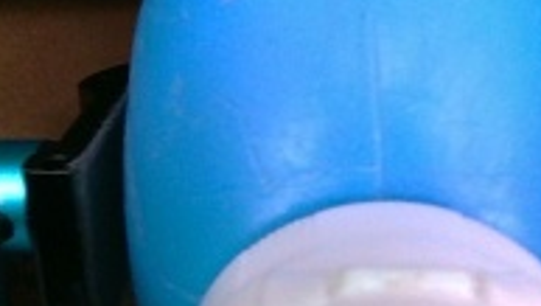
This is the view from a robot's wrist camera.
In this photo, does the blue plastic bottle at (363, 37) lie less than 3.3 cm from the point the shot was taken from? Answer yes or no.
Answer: No
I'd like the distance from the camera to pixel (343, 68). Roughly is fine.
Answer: It's roughly 7 cm from the lens.
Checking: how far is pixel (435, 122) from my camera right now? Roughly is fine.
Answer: 7 cm or so.
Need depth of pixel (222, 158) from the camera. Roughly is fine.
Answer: That's 7 cm.
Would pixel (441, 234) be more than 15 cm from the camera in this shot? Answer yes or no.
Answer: No
